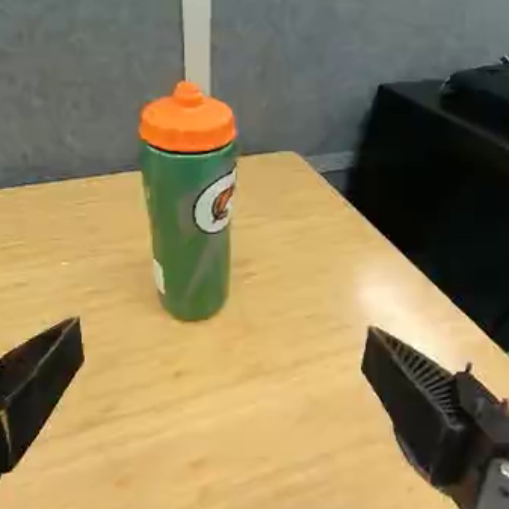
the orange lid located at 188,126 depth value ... 24.7 cm
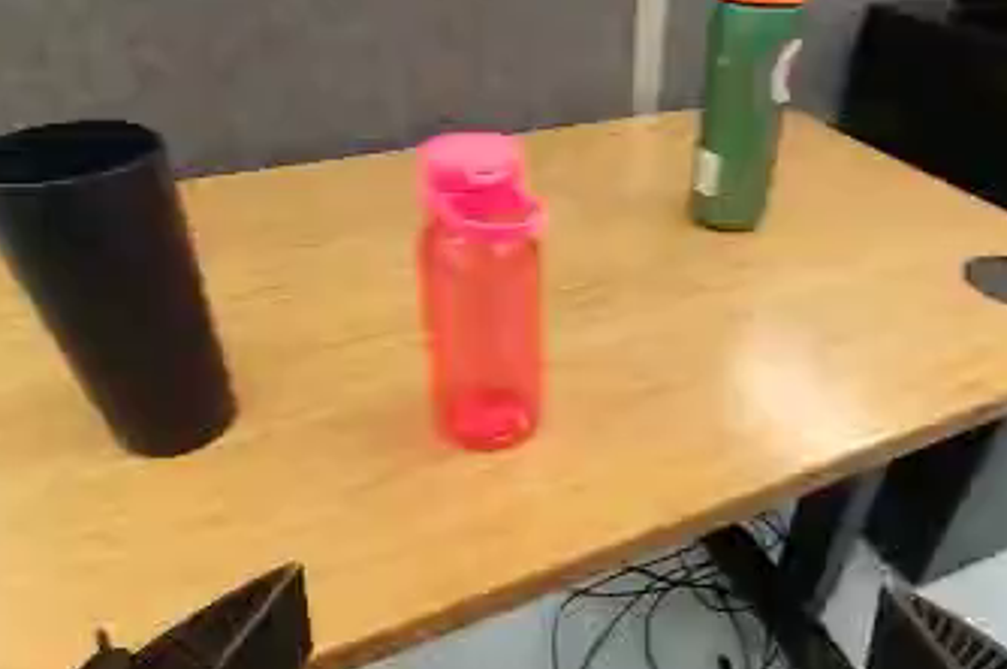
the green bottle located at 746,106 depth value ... 60.1 cm
